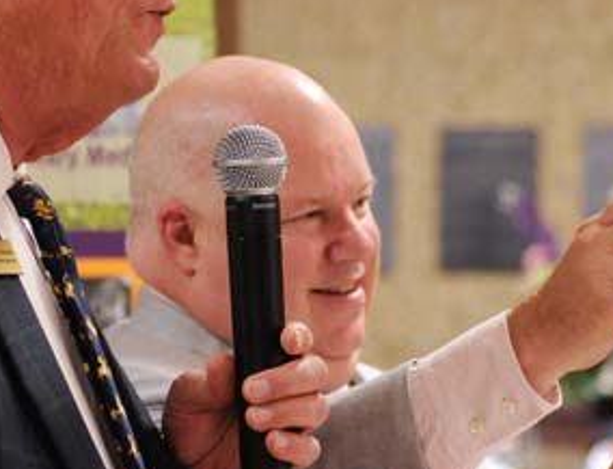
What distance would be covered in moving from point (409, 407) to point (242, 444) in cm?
52

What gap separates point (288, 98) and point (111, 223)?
17.7 inches

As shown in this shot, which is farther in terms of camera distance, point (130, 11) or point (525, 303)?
point (525, 303)

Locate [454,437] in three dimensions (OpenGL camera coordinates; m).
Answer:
(0.15, -0.20, -1.97)

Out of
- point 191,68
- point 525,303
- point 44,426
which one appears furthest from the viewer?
point 191,68

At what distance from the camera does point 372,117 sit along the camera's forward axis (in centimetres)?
882

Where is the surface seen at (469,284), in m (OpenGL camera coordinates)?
(0.72, -0.22, -8.70)

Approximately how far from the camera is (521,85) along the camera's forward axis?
868 cm

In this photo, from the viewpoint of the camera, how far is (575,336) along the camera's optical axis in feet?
6.19

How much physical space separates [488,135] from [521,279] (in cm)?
66

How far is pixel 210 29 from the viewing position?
2.61 meters

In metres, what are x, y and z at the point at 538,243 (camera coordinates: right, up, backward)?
(0.99, -0.04, -8.39)

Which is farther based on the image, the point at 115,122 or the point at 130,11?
the point at 115,122

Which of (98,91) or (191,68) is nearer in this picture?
(98,91)

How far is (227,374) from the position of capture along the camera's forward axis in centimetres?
171

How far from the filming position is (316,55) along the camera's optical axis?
29.2 ft

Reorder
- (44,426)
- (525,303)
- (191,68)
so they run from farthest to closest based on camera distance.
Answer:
(191,68) → (525,303) → (44,426)

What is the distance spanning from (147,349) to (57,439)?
26.4 inches

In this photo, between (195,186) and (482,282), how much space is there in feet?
21.6

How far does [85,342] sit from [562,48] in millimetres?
7238

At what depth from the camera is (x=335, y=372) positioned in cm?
220

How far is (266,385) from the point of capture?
1.48 metres

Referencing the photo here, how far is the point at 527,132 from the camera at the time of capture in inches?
341
